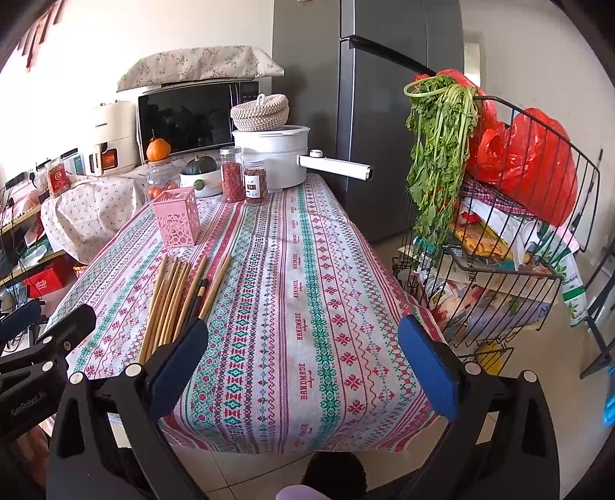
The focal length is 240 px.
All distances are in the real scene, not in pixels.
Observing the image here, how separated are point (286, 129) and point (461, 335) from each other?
668 mm

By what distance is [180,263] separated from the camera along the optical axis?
0.379 m

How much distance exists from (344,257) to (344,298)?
0.333ft

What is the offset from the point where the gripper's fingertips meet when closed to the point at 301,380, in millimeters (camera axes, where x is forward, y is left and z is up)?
(81, 3, -88)

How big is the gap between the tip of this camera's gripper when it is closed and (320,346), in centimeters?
13.3

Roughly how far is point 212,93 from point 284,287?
745 mm

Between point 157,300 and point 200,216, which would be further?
point 200,216

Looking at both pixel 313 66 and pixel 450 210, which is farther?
pixel 313 66

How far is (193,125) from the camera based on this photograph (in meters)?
0.683

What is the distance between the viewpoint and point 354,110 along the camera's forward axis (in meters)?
0.618

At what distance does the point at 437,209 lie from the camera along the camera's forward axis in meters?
0.248

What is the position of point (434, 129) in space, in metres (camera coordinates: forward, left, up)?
(0.213, -0.150, 0.143)

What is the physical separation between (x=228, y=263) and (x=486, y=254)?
1.248ft

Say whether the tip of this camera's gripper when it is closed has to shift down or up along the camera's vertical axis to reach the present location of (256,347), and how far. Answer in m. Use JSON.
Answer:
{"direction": "down", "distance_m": 0.066}

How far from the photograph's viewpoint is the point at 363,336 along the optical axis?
0.258m

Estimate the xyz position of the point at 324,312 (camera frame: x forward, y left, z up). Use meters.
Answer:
(0.289, -0.026, -0.072)

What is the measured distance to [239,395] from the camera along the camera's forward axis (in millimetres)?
194

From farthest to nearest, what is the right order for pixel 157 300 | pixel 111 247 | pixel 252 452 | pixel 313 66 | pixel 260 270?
pixel 313 66
pixel 111 247
pixel 260 270
pixel 157 300
pixel 252 452

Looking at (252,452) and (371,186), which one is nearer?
(252,452)

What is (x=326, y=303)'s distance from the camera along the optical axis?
0.303m

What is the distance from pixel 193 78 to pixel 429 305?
0.918 m

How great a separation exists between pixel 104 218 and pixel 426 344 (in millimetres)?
965

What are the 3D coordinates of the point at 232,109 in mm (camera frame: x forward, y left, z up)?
(567, 203, 414)

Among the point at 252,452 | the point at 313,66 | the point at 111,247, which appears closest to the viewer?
the point at 252,452

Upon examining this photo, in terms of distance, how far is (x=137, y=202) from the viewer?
0.684 metres

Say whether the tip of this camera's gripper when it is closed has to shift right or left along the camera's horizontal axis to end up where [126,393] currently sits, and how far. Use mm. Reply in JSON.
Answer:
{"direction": "left", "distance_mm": 58}

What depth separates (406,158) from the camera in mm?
840
